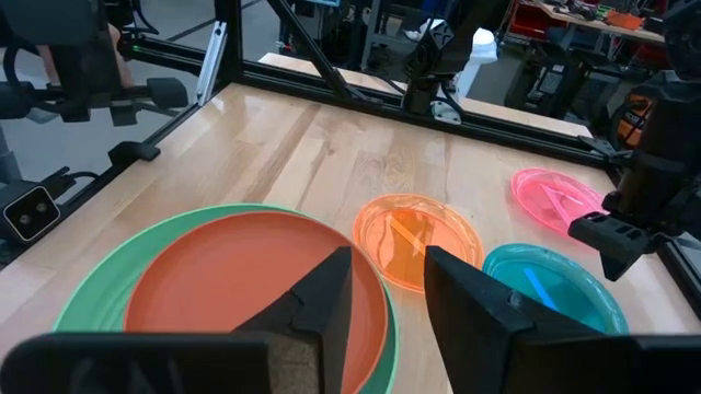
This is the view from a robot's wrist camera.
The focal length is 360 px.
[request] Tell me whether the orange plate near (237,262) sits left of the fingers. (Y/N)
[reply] Y
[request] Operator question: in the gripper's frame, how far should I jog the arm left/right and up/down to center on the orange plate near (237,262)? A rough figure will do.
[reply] Left by 5 in / down by 4 in
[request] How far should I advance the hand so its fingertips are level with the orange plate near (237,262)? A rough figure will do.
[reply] Roughly 7 in
